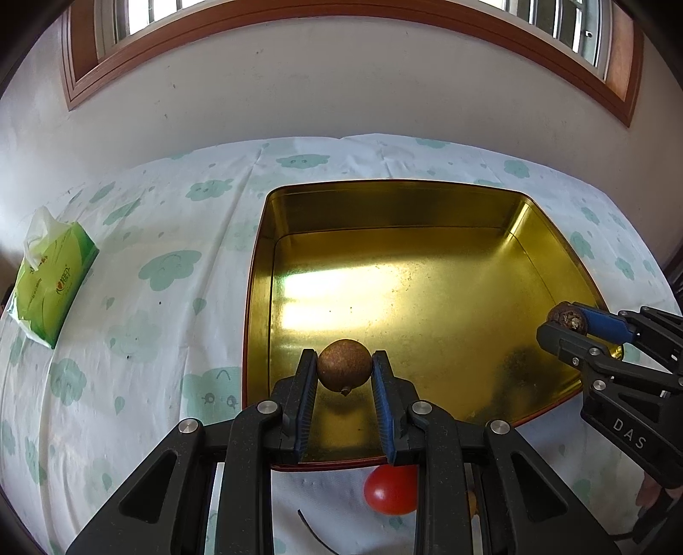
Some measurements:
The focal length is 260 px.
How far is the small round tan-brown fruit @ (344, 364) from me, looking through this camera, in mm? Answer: Around 107 millimeters.
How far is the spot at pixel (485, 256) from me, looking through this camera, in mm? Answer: Around 209 millimeters.
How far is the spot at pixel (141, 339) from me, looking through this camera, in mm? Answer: Around 154 millimeters.
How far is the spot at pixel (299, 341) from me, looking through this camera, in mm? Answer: Around 162 millimeters.
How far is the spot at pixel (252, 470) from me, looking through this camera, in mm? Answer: Around 51 millimeters.
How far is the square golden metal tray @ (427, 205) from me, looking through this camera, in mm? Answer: Around 207 millimeters.
